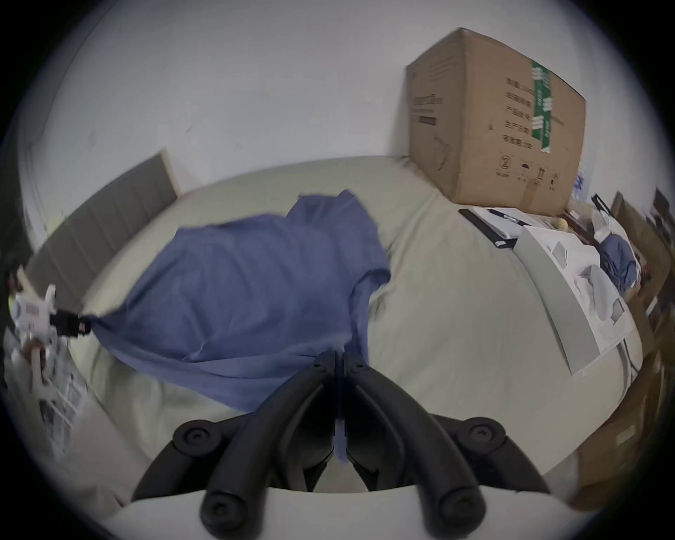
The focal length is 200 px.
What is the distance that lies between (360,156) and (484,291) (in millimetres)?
913

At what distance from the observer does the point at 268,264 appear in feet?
0.986

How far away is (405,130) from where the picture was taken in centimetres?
82.3

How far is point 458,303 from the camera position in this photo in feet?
0.817

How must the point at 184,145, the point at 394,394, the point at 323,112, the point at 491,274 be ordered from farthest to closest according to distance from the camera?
the point at 184,145 > the point at 323,112 > the point at 491,274 > the point at 394,394

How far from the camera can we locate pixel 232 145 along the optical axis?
2.956ft

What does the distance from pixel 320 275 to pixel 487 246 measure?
0.331 m

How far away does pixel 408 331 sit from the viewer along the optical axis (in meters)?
0.232

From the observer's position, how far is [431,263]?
311mm

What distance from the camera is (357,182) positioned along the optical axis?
61.3cm

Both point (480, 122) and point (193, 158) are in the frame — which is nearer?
point (480, 122)

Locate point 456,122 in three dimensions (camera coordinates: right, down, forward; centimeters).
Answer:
(30.7, -38.0, 35.8)

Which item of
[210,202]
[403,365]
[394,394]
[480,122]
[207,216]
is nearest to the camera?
[394,394]

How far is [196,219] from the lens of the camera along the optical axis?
0.594 meters

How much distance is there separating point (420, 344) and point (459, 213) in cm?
37.2

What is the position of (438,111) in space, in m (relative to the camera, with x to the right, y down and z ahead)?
(0.318, -0.498, 0.443)

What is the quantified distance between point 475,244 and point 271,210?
1.672 feet

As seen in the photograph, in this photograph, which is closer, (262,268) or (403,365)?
(403,365)

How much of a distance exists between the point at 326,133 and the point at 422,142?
1.619 ft

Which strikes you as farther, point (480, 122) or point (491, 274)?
point (480, 122)

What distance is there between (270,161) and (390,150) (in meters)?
0.660

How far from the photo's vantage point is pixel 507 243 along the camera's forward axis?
0.314 metres

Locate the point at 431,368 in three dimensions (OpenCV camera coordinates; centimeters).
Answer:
(10.7, 11.2, 19.3)
